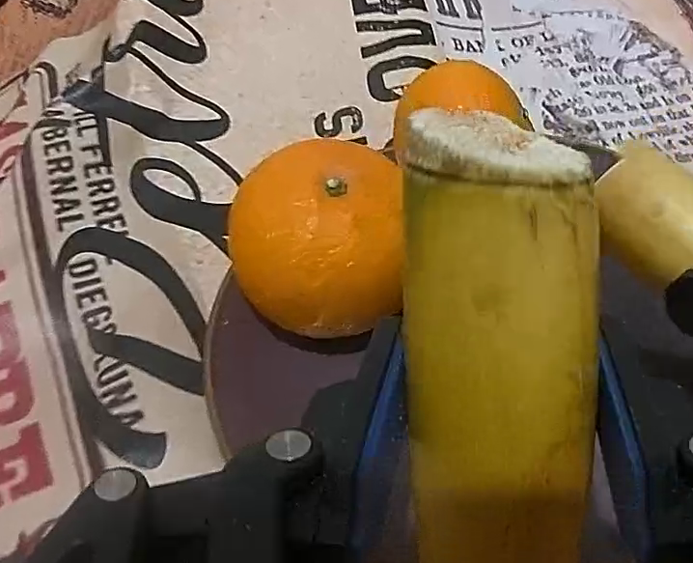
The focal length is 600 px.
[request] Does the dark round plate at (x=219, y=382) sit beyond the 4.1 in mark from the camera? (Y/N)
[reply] Y.
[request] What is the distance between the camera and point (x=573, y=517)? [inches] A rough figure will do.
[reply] 4 in.
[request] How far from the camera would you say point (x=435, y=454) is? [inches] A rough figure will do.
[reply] 4 in.
